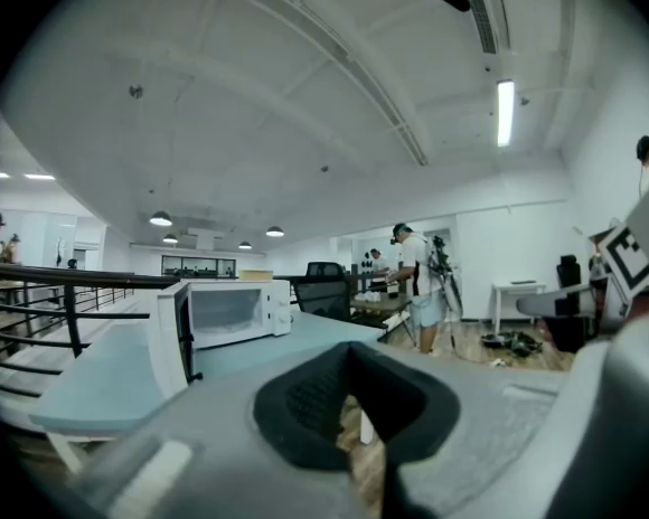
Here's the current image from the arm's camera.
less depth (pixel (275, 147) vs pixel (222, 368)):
pixel (222, 368)
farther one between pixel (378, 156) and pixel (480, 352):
pixel (378, 156)
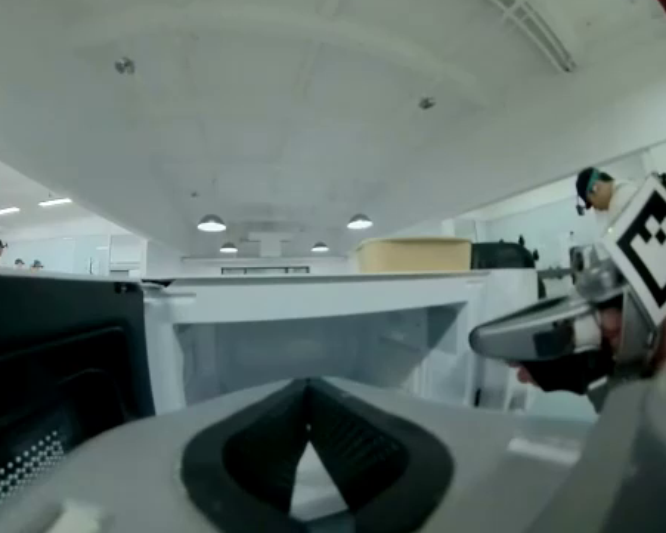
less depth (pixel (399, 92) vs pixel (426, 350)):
pixel (426, 350)
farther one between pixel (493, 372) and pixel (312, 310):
pixel (493, 372)
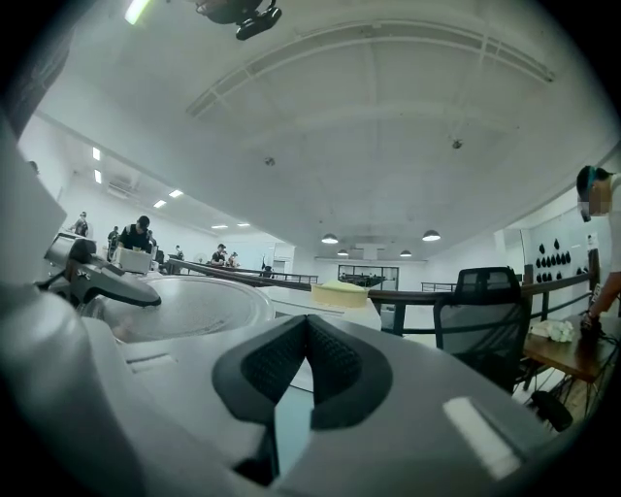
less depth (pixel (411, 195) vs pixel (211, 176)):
pixel (211, 176)
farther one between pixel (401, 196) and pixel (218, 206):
pixel (401, 196)
